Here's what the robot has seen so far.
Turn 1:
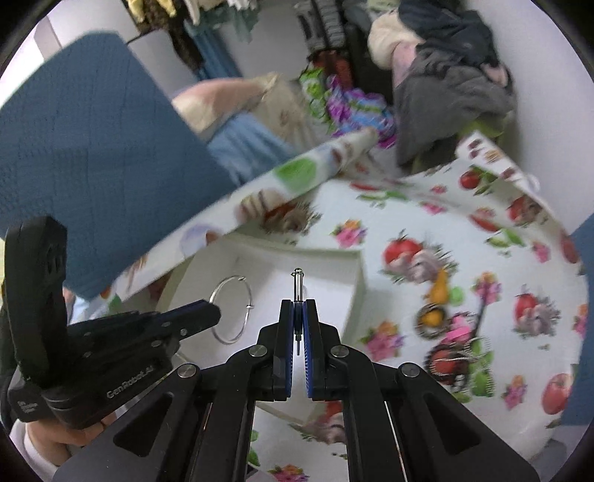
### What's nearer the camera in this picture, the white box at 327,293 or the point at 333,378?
Closer: the point at 333,378

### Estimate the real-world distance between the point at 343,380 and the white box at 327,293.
About 10.1 in, straight-line.

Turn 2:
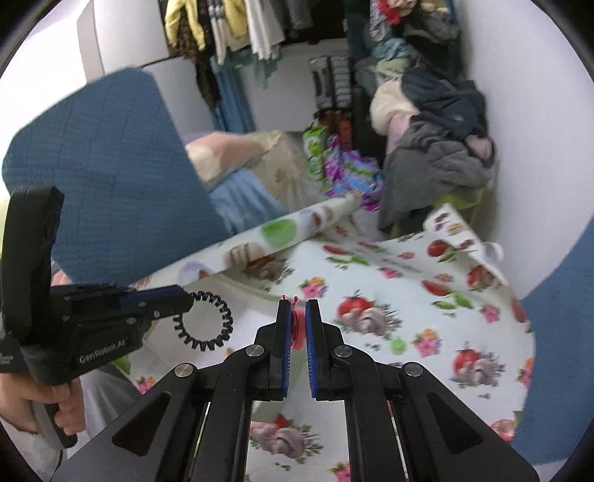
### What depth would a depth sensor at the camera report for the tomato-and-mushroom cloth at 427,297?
Roughly 14.9 in.

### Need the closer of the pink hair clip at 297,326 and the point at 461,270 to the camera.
The pink hair clip at 297,326, it seems.

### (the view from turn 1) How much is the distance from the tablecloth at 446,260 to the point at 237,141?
They're about 19.0 in apart.

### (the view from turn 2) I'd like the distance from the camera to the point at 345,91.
It's roughly 48.3 in from the lens.

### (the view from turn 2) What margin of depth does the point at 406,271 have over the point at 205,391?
Close to 16.4 in.

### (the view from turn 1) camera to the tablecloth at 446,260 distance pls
About 11.3 in from the camera.

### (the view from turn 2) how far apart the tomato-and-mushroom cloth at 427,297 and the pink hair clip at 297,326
That's roughly 14.7 in.

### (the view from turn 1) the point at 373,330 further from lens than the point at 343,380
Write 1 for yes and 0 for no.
1

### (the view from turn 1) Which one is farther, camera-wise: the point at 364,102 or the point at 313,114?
Probably the point at 313,114.

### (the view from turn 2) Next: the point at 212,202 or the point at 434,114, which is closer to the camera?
The point at 212,202 is nearer the lens.

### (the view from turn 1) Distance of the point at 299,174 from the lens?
Estimated at 15.7 in.

